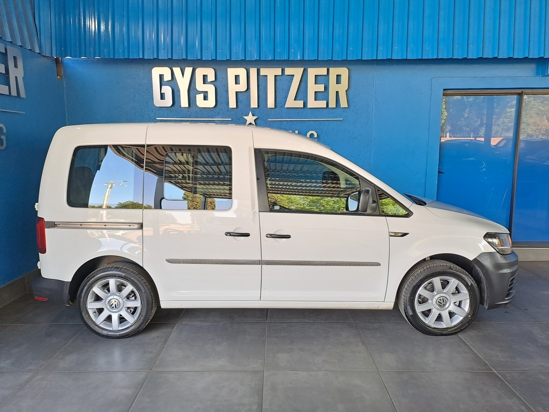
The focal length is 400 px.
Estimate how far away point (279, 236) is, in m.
3.115
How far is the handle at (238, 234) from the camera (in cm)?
313.0
